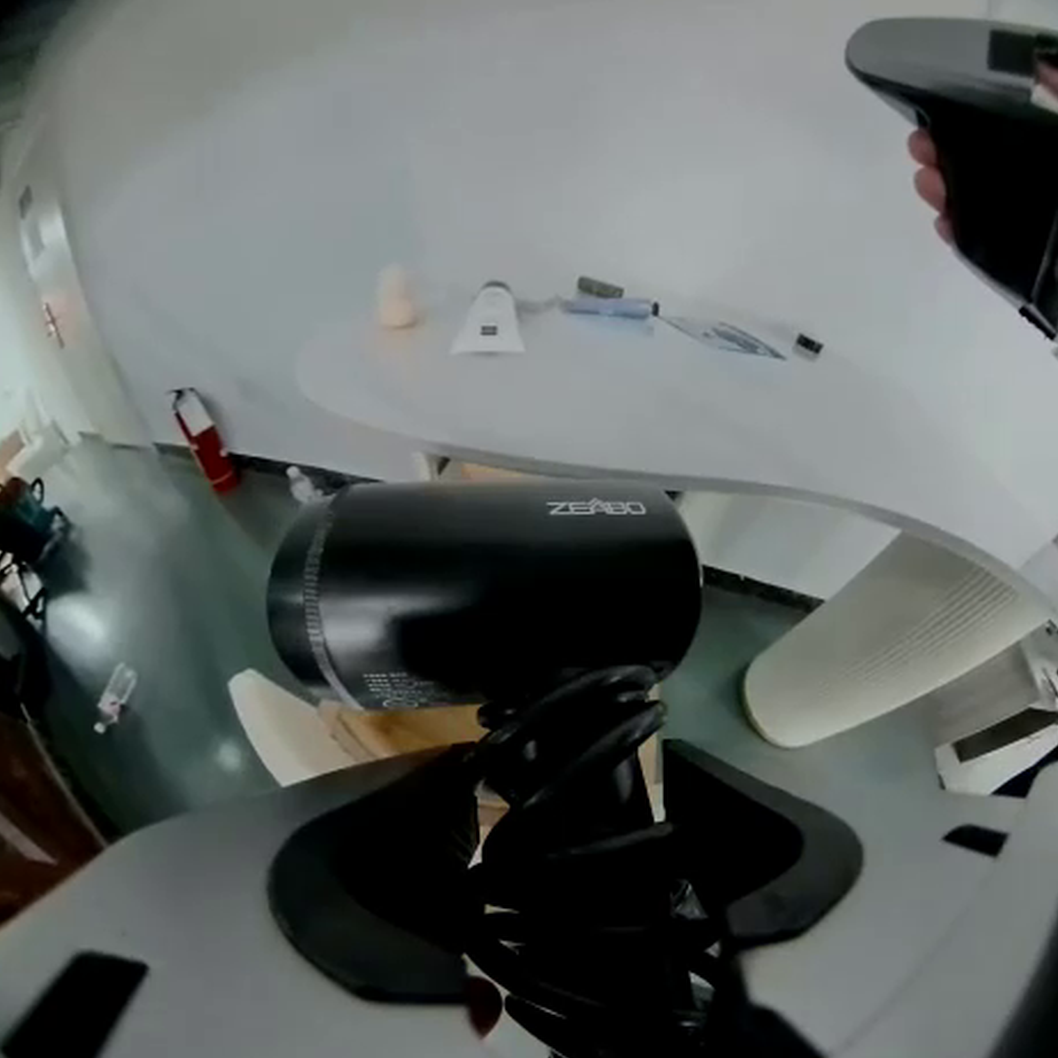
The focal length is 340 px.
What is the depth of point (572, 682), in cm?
9.9
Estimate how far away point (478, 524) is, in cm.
9.8
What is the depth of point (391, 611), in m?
0.092
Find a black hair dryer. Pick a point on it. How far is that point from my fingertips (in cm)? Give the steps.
Where the fingertips would meet: pixel (592, 732), depth ~ 11.0 cm
Black hair dryer: pixel (492, 588), depth ~ 9.5 cm
Forward = object depth - fingertip depth = 9.5 - 11.0 = -1.5 cm
Right of the fingertips ~ -2.9 cm
Down from the fingertips ~ -4.9 cm
Total distance = sqrt(forward**2 + right**2 + down**2) = sqrt((-1.5)**2 + (-2.9)**2 + (-4.9)**2) = 5.9 cm
